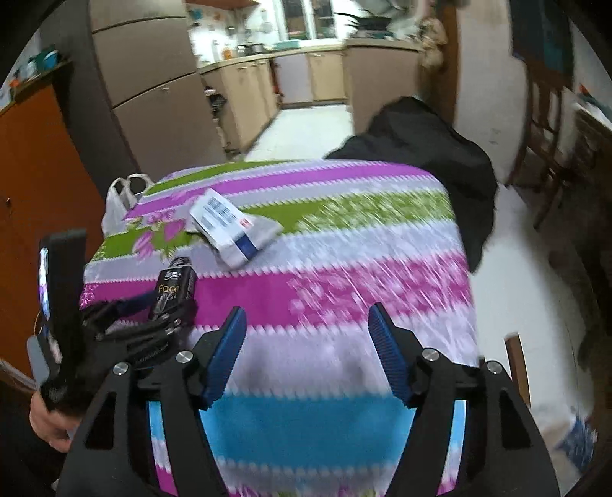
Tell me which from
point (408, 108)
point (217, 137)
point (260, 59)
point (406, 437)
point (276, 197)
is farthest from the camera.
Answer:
point (260, 59)

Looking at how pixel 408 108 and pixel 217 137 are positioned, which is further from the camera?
pixel 217 137

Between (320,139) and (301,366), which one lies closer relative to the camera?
(301,366)

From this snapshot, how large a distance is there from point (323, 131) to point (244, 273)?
78.01 inches

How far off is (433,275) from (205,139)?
4.004 feet

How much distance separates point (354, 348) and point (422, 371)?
107 mm

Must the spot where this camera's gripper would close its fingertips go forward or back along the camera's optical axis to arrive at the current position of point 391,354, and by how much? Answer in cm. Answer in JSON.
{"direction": "back", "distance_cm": 4.0}

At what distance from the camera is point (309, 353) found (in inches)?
6.96

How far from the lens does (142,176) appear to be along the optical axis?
58.1cm

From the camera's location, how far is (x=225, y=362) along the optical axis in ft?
0.296

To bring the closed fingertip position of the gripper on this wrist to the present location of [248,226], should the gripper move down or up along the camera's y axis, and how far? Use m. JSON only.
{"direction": "up", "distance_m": 0.063}

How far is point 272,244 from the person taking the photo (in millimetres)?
263

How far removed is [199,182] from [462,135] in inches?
53.24

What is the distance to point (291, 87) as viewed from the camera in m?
2.416

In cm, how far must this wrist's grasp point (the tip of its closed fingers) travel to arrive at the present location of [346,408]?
8.4

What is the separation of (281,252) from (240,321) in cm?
14.2

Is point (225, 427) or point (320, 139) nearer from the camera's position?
point (225, 427)

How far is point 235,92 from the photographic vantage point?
54.02 inches

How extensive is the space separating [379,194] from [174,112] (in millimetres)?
978

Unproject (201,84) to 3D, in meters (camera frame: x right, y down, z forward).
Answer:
(-0.544, -0.853, 0.875)

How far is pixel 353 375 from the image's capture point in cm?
16.0

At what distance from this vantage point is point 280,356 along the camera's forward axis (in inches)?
6.99

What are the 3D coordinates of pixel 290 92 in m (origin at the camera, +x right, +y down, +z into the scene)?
(-0.224, -2.031, 2.474)

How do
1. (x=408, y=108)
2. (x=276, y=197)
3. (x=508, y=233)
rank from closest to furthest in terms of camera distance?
(x=276, y=197)
(x=508, y=233)
(x=408, y=108)

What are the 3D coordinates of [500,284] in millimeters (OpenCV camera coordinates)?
(768, 129, 701)

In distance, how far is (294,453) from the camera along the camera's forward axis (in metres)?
0.123

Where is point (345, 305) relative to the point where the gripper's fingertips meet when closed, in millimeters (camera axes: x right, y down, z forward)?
(31, 11, 72)
